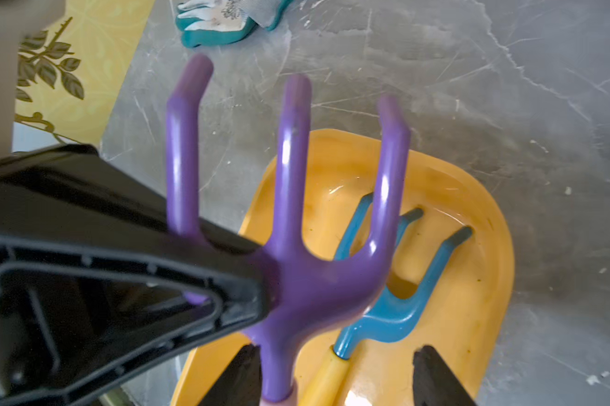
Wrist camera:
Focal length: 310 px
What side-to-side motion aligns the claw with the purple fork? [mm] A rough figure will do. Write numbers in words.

Left: three millimetres.

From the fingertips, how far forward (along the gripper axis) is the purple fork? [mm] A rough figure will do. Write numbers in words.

Sixteen millimetres.

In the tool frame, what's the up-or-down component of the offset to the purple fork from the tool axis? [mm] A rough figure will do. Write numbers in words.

Up: eleven millimetres.

